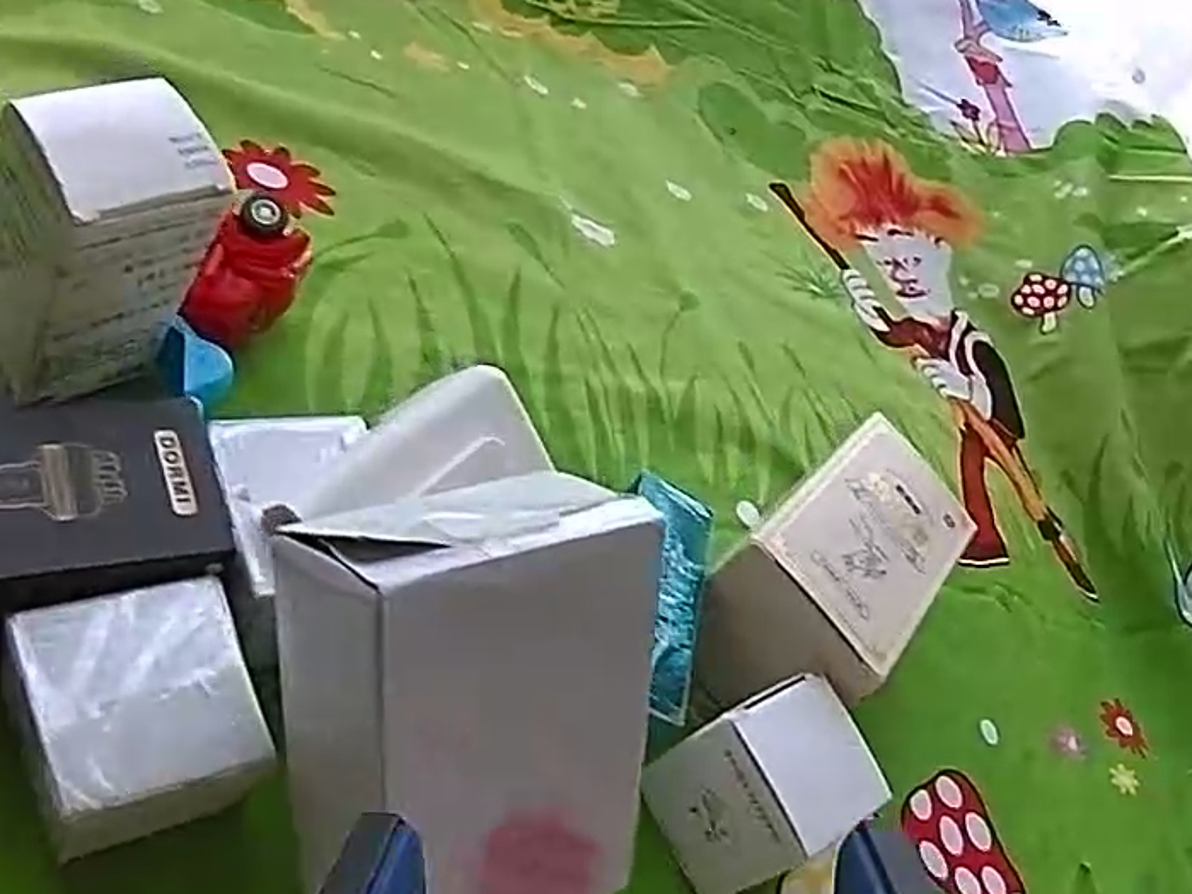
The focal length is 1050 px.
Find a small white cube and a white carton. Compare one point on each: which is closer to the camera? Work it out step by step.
Small white cube: pixel (763, 811), depth ~ 24.0 cm
White carton: pixel (89, 239), depth ~ 17.6 cm
Depths: 17.6 < 24.0
Closer to the camera: white carton
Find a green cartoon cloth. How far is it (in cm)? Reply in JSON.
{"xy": [473, 205], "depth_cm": 35.2}
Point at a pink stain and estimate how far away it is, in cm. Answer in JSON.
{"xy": [538, 872], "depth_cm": 20.0}
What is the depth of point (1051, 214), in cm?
54.9
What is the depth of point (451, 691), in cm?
16.8
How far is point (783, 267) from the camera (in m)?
0.457
